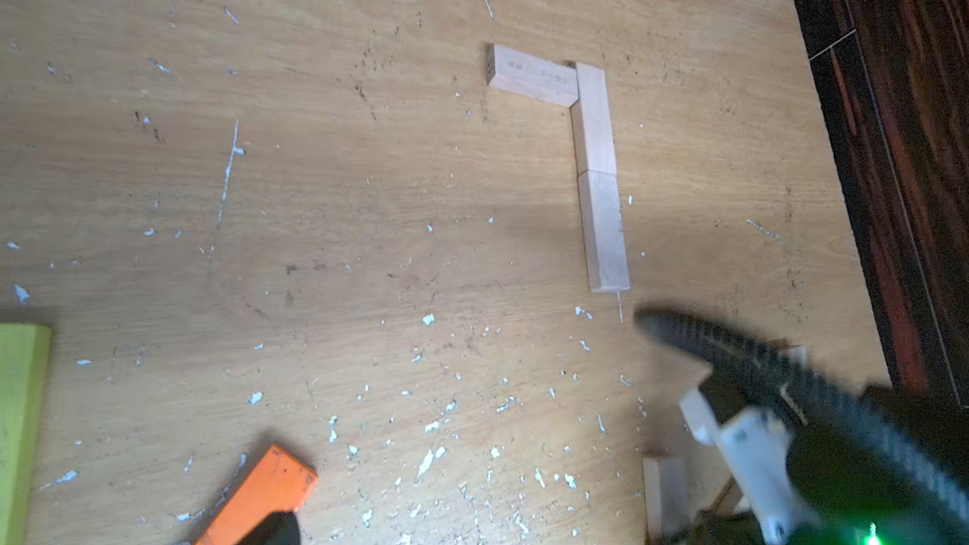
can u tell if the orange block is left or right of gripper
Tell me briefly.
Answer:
Left.
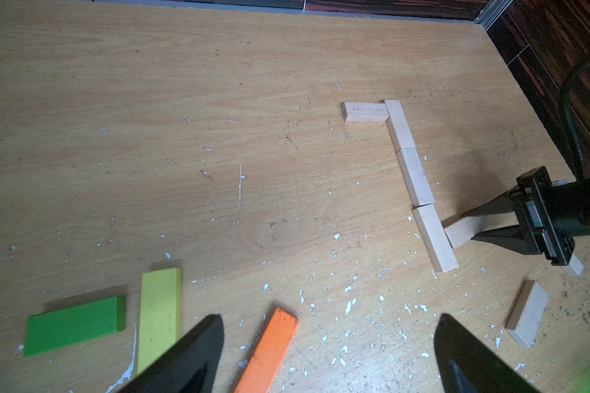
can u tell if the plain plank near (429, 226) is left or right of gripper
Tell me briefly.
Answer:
Right.
